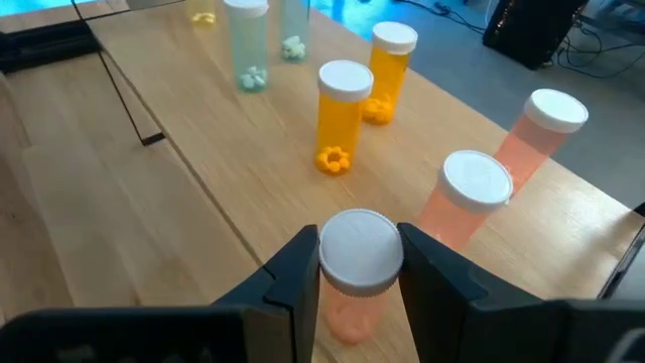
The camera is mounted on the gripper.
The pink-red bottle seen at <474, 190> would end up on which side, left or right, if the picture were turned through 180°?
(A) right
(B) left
B
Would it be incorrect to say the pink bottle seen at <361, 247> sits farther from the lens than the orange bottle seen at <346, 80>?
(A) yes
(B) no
A
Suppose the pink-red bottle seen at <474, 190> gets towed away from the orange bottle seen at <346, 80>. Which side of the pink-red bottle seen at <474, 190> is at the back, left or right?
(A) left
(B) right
A
